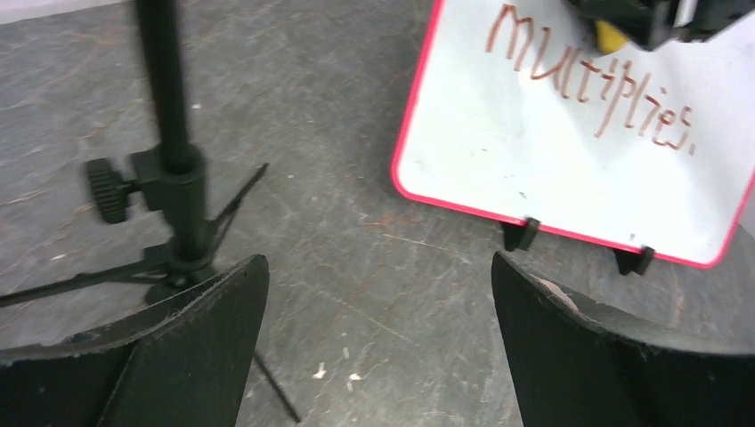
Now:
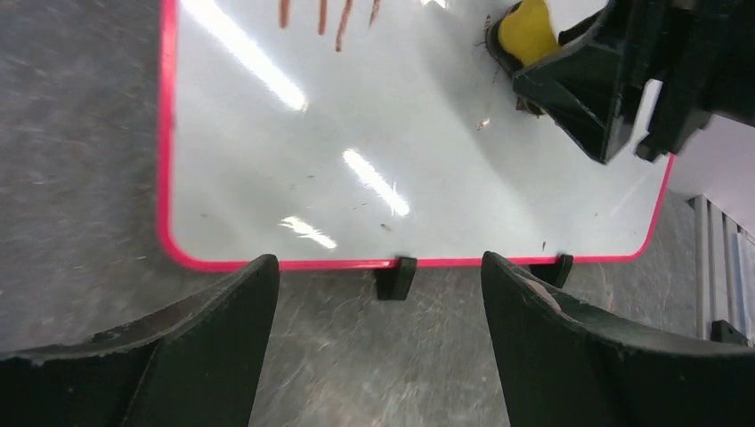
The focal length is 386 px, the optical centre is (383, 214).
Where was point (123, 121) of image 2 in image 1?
[352, 94]
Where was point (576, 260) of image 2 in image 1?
[656, 255]
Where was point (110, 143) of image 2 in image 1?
[345, 106]
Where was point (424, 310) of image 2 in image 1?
[531, 261]
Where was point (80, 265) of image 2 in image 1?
[329, 173]
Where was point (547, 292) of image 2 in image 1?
on the gripper
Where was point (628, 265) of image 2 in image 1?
[699, 280]
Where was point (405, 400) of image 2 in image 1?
hidden
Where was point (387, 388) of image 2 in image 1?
hidden
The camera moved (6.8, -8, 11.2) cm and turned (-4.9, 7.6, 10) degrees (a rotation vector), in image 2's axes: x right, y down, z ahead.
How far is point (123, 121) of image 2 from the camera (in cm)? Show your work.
In image 1: (352, 94)
Lens distortion: small
With the camera's turn undone = (352, 94) rotated by (4.9, -7.6, -10) degrees = (273, 66)
Shift in x = 273 − 123 = 150 px
Pixels from centre = 273 − 383 = -110 px
Depth = (focal length × move right − pixels from centre × move ahead) / shift = (386 × 6.8 − (-110) × 11.2) / 150 = (2624.8 − (-1232)) / 150 = 3856.8 / 150 = 25.7 cm
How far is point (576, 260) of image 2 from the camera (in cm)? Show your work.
In image 1: (656, 255)
Lens distortion: small
With the camera's turn undone = (656, 255) rotated by (4.9, -7.6, -10) degrees = (585, 180)
Shift in y = 180 − 260 = -80 px
Pixels from centre = 180 − 214 = -34 px
Depth = (focal length × move down − pixels from centre × move ahead) / shift = (386 × (-8) − (-34) × 11.2) / (-80) = (-3088 − (-380.8)) / (-80) = -2707.2 / (-80) = 33.8 cm
